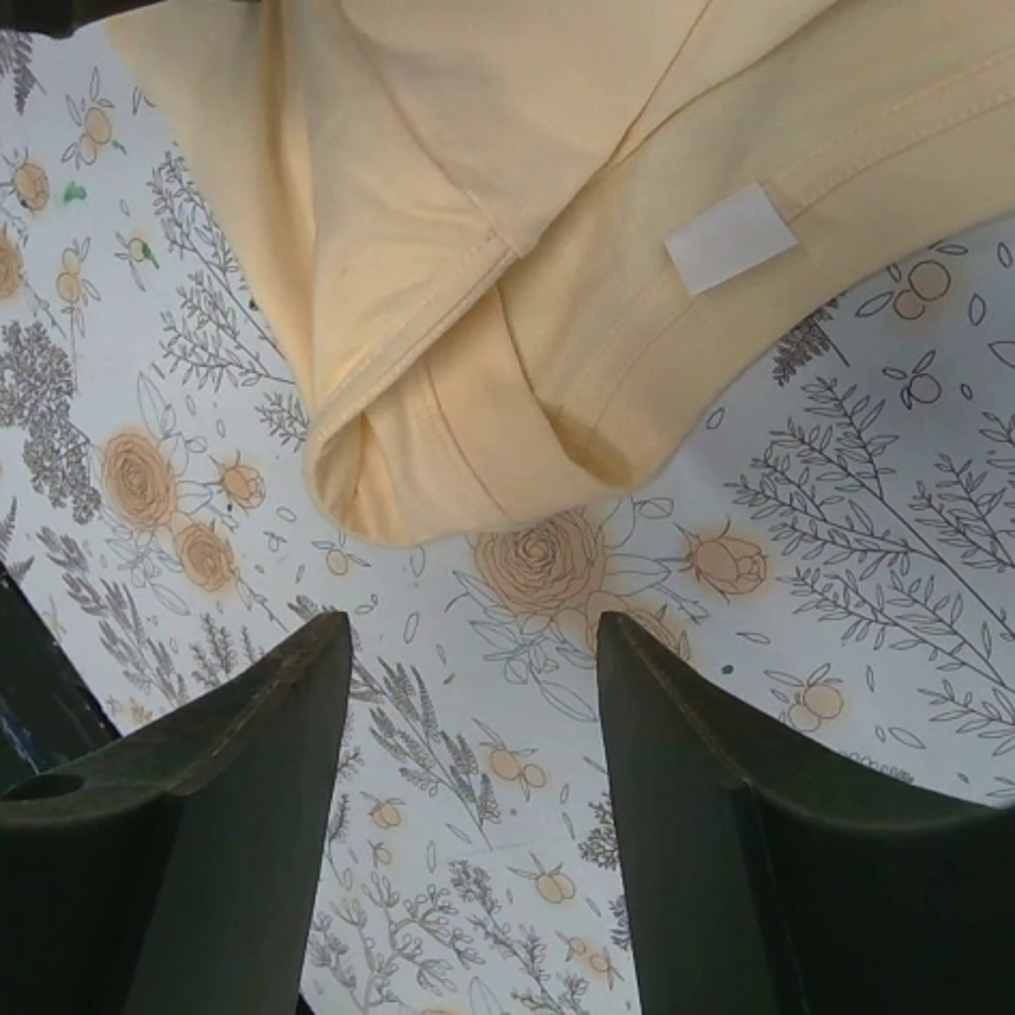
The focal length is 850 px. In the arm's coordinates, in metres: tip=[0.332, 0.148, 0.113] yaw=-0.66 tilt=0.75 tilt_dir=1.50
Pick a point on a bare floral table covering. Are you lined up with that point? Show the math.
Bare floral table covering: at (900, 546)
Spot straight below the gripper: (642, 506)
Gap right in the image ≈ 0.065 m
Gap up in the image ≈ -0.003 m
Image right, in the arm's axes = (cos(yaw), sin(yaw)) = (cos(-0.66), sin(-0.66)) = (0.790, -0.613)
Image up, in the arm's axes = (-sin(yaw), cos(yaw)) = (0.613, 0.790)
Move = gap right × image right + gap up × image up = 0.065 × (0.790, -0.613) + (-0.003) × (0.613, 0.790) = (0.050, -0.042) m
Target = tip + move = (0.332, 0.148) + (0.050, -0.042) = (0.382, 0.106) m
Length of the move = √(0.050² + (-0.042)²) = 0.065 m
Lined up (within 0.02 m)? 0.065 ≥ 0.02, so no
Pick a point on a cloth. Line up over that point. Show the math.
Cloth: at (447, 183)
Spot straight below the gripper: (642, 506)
Gap right in the image ≈ -0.042 m
Gap up in the image ≈ 0.084 m
Image right, in the arm's axes = (cos(yaw), sin(yaw)) = (cos(-0.66), sin(-0.66)) = (0.790, -0.613)
Image up, in the arm's axes = (-sin(yaw), cos(yaw)) = (0.613, 0.790)
Move = gap right × image right + gap up × image up = -0.042 × (0.790, -0.613) + 0.084 × (0.613, 0.790) = (0.018, 0.092) m
Target = tip + move = (0.332, 0.148) + (0.018, 0.092) = (0.350, 0.240) m
Length of the move = √(0.018² + 0.092²) = 0.094 m
Lined up already (within 0.02 m)? 0.094 ≥ 0.02, so no
